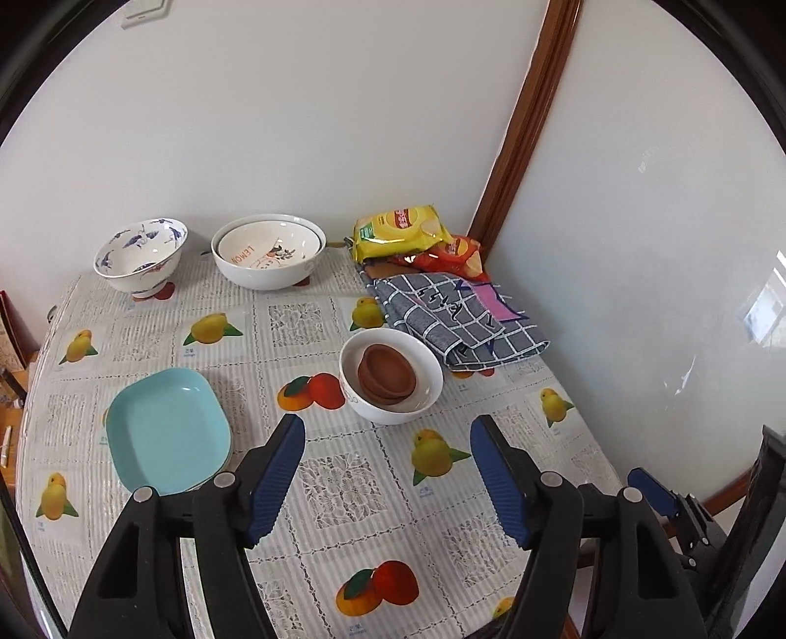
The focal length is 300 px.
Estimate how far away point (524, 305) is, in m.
0.682
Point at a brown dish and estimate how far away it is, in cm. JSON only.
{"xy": [386, 376], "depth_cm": 34.7}
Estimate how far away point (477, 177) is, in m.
0.637
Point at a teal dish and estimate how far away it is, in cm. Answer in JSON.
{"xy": [167, 426], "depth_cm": 26.2}
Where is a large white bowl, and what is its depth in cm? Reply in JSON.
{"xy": [276, 278], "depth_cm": 41.7}
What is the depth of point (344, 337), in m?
0.433
